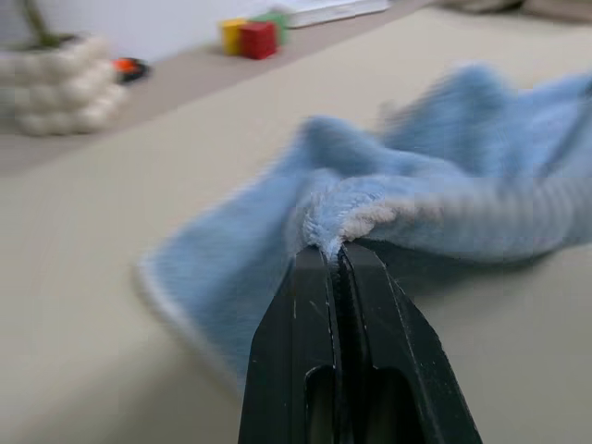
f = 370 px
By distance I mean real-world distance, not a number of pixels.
[INFO] distance between point [124, 288] and point [46, 52]: 10.7 in
[INFO] point [124, 288] depth (from camera): 7.6 in
[INFO] far object point [46, 52] vs point [191, 255]: point [46, 52]
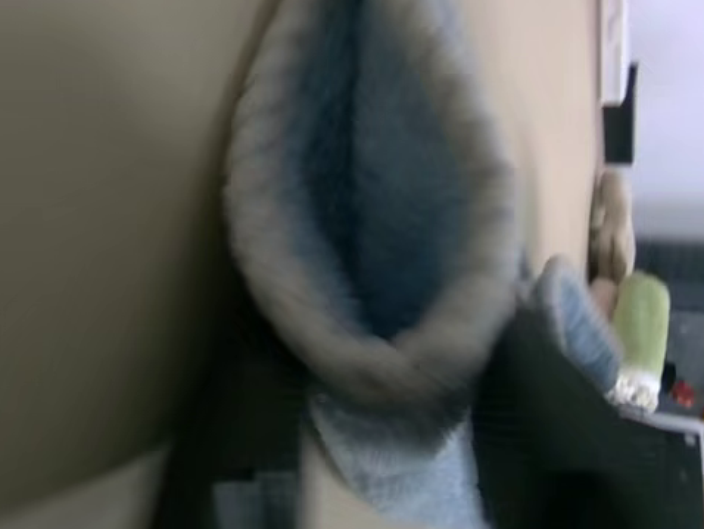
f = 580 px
[INFO] distance between point [125, 52] and point [370, 100]: 1.3 in
[INFO] point [514, 326] depth (from camera): 2.7 in
[INFO] far object point [125, 52] vs point [604, 16]: point [604, 16]
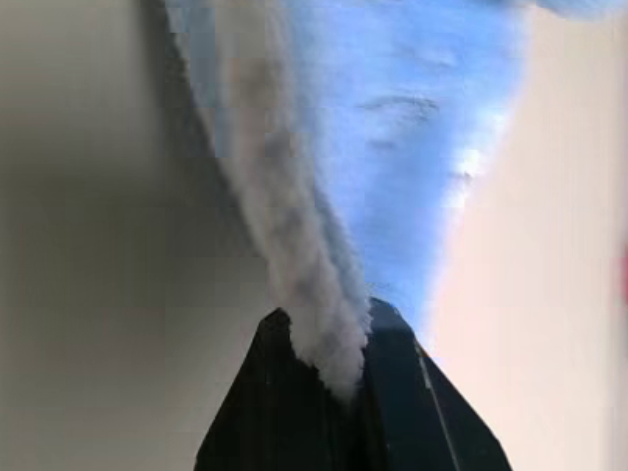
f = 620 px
[INFO] distance between point [415, 384] and point [292, 365]: 0.5 in
[INFO] point [379, 435] depth (from camera): 2.5 in
